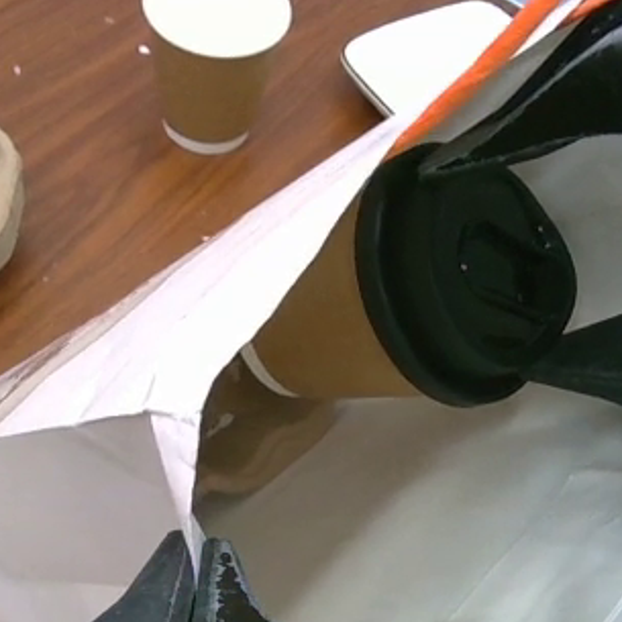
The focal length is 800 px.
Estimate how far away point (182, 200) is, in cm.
52.2
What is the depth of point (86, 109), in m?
0.548
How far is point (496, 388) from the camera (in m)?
0.260
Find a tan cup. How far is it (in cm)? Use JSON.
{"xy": [217, 13], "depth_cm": 47.3}
